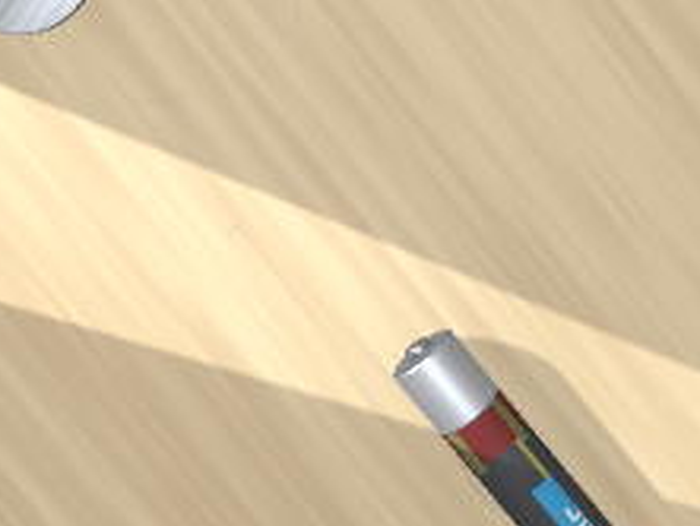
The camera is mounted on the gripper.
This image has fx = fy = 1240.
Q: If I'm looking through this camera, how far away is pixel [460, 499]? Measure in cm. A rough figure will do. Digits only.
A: 19
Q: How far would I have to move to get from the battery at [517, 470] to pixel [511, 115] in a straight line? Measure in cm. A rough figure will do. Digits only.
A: 5
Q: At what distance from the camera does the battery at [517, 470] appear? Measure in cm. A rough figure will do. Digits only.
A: 17
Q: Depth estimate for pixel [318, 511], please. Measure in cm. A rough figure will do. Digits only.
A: 19
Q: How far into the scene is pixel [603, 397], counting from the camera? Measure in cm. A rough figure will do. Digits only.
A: 18
